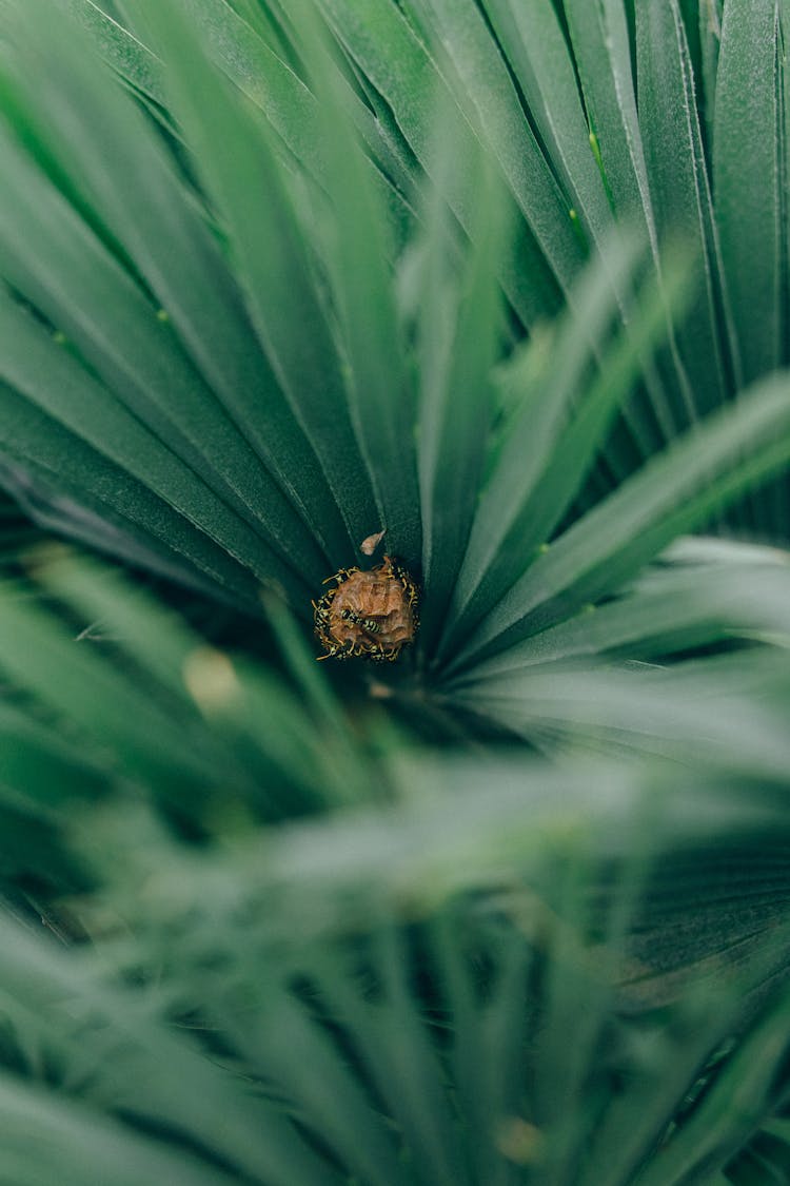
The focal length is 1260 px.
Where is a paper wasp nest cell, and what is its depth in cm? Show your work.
Pixel: (368, 613)
Edge pixels: (321, 644), (415, 582)
Size in pixels = √((415 - 321)² + (644 - 582)²) = 113 px
Real size ≈ 6.2 cm
Depth = focal length · real size / size in pixels = 1260 · 6.2 / 113 = 69.1 cm
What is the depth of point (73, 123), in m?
0.53
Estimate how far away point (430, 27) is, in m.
0.70
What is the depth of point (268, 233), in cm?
54.8
